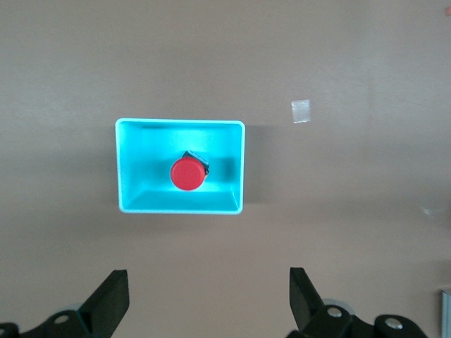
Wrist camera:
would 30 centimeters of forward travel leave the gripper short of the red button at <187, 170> No.
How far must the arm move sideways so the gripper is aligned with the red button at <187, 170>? Roughly 35 millimeters to the left.
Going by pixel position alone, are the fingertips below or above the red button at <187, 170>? In the camera image, the fingertips are below the red button at <187, 170>.
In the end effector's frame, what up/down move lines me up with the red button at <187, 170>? Shift 51 millimeters up.
